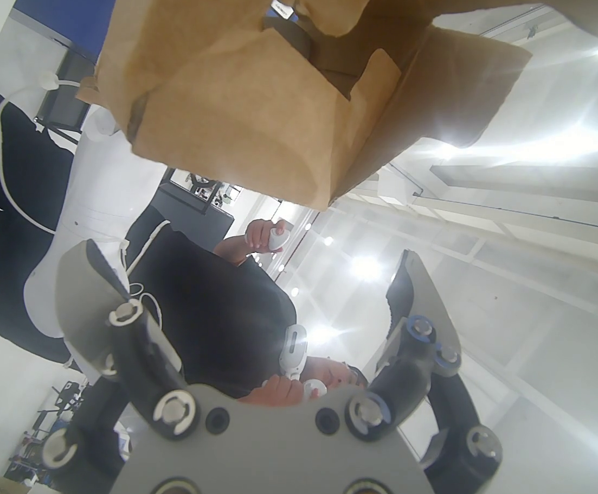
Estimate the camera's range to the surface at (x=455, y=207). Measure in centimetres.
The surface at (x=455, y=207) lies at roughly 560.1 centimetres from the camera.
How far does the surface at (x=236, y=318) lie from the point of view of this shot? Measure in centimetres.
The z-distance from the camera to the surface at (x=236, y=318) is 71.8 centimetres.
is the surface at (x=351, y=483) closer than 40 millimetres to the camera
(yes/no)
no
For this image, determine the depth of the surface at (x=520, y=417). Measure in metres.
The range from the camera to the surface at (x=520, y=417) is 4.041 metres.
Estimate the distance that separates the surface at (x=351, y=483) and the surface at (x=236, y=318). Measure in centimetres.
The 3D distance between the surface at (x=351, y=483) and the surface at (x=236, y=318) comes to 71.0 centimetres.
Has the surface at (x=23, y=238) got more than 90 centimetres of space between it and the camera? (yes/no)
no
